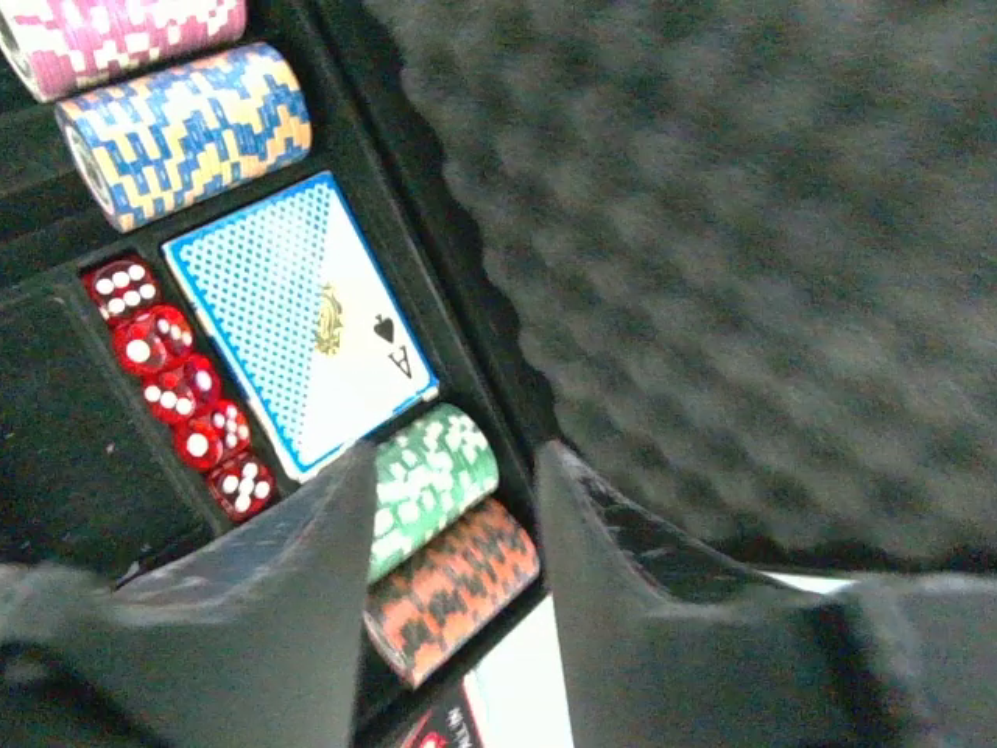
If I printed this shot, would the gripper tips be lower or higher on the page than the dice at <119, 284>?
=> lower
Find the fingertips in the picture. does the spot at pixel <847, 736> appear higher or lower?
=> lower
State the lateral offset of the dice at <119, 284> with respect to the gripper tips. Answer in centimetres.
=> left 10.3 centimeters
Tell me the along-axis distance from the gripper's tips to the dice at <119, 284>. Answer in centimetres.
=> 7.1 centimeters
